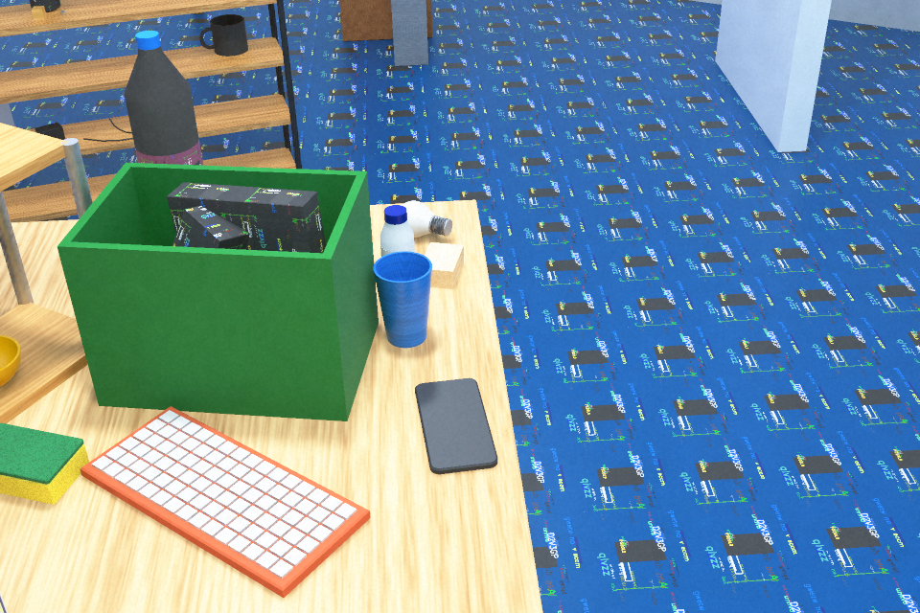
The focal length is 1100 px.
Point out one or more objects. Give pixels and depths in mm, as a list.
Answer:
- keyboard [227,499]: 1147 mm
- block [445,263]: 1500 mm

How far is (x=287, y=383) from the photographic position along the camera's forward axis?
1.252 m

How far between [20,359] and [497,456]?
61.0cm

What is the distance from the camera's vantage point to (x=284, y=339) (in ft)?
3.993

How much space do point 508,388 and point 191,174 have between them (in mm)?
1105

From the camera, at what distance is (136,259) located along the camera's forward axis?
1.180m

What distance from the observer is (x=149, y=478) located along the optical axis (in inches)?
46.28

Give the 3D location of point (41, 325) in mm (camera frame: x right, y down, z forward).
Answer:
(-539, 24, 1423)

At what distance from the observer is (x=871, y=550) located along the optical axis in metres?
1.905

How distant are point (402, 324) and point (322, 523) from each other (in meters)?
0.325

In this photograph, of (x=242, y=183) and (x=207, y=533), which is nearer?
(x=207, y=533)

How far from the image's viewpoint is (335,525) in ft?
3.650

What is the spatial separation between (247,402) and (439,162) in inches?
77.78

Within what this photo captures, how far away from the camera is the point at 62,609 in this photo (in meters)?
1.051

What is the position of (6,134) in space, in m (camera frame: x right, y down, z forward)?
(-0.524, -0.199, 1.274)

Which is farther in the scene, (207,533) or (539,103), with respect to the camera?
(539,103)

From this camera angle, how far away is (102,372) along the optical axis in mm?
1276

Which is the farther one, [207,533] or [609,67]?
[609,67]
